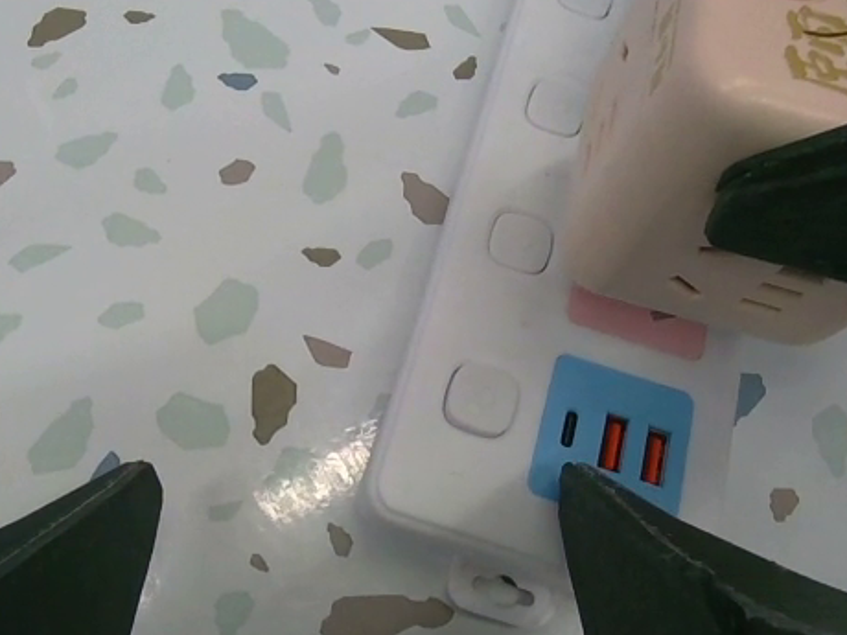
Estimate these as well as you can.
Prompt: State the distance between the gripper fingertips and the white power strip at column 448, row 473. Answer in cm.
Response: 2.0

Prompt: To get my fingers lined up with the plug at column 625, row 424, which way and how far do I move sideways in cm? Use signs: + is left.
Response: -6.0

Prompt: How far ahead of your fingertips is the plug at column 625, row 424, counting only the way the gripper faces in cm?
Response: 1.6

